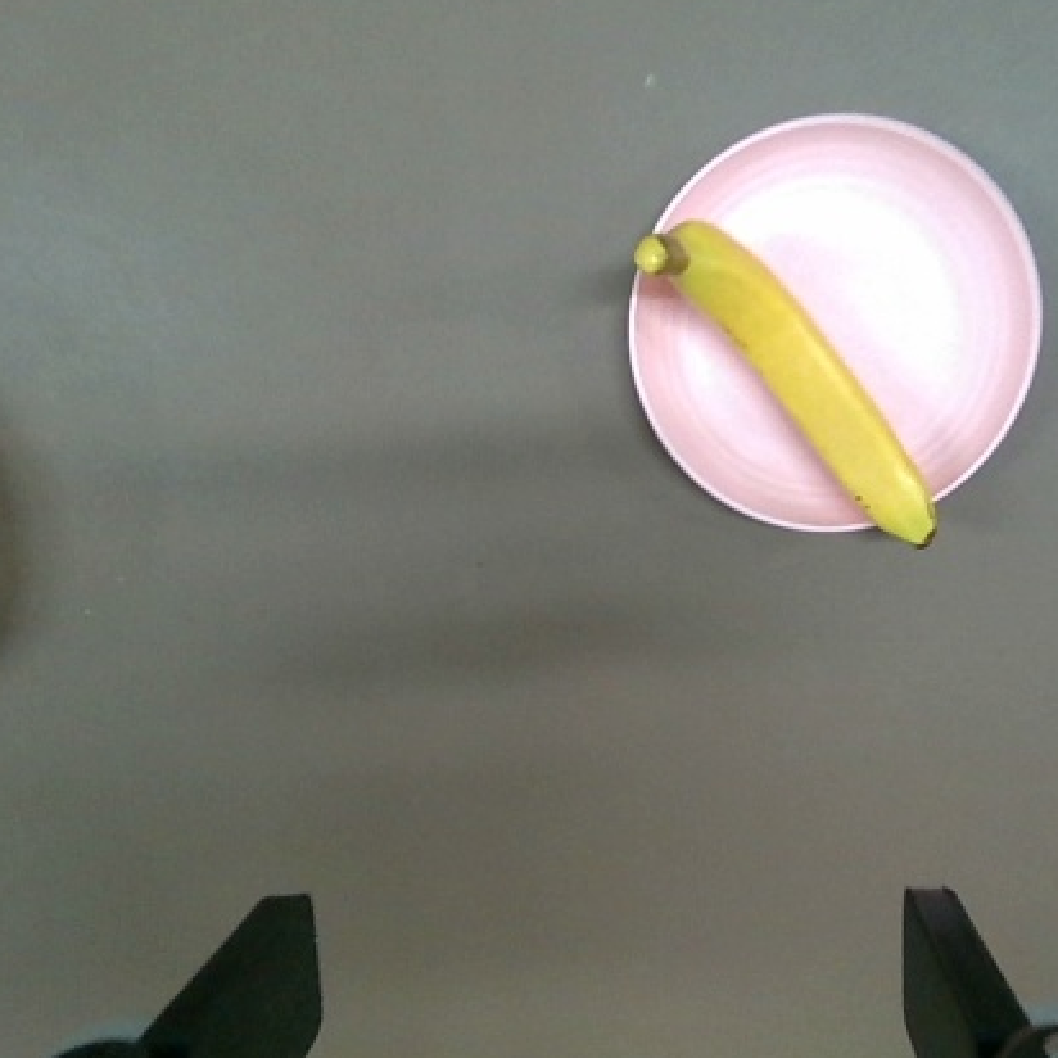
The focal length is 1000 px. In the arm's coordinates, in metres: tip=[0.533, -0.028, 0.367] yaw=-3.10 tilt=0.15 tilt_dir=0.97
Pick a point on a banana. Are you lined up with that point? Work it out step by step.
Banana: at (712, 270)
Spot straight below the gripper: (710, 494)
Offset right in the picture ~ 0.004 m
Offset up in the picture ~ 0.113 m
Picture right, in the arm's axes = (cos(yaw), sin(yaw)) = (cos(-3.10), sin(-3.10)) = (-0.999, -0.042)
Picture up, in the arm's axes = (-sin(yaw), cos(yaw)) = (0.042, -0.999)
Move = offset right * picture right + offset up * picture up = 0.004 * (-0.999, -0.042) + 0.113 * (0.042, -0.999) = (0.001, -0.113) m
New position = tip + move = (0.533, -0.028) + (0.001, -0.113) = (0.534, -0.141) m
Distance to move = sqrt(0.001**2 + (-0.113)**2) = 0.113 m
Lined up (within 0.02 m)? 0.113 >= 0.02, so no
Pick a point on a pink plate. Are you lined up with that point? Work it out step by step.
Pink plate: at (894, 240)
Spot straight below the gripper: (710, 494)
Offset right in the picture ~ 0.090 m
Offset up in the picture ~ 0.128 m
Picture right, in the arm's axes = (cos(yaw), sin(yaw)) = (cos(-3.10), sin(-3.10)) = (-0.999, -0.042)
Picture up, in the arm's axes = (-sin(yaw), cos(yaw)) = (0.042, -0.999)
Move = offset right * picture right + offset up * picture up = 0.090 * (-0.999, -0.042) + 0.128 * (0.042, -0.999) = (-0.085, -0.132) m
New position = tip + move = (0.533, -0.028) + (-0.085, -0.132) = (0.448, -0.160) m
Distance to move = sqrt((-0.085)**2 + (-0.132)**2) = 0.157 m
Lined up (within 0.02 m)? 0.157 >= 0.02, so no
